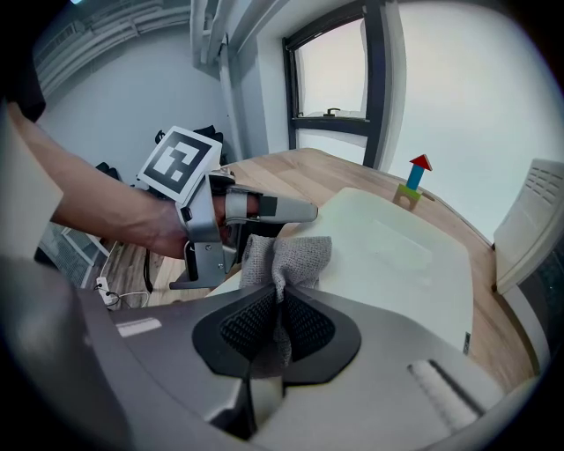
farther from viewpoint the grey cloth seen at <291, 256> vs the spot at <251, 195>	the spot at <251, 195>
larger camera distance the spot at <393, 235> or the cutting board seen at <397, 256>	the spot at <393, 235>
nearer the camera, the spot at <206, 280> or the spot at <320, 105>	the spot at <206, 280>
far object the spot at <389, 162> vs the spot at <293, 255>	the spot at <389, 162>
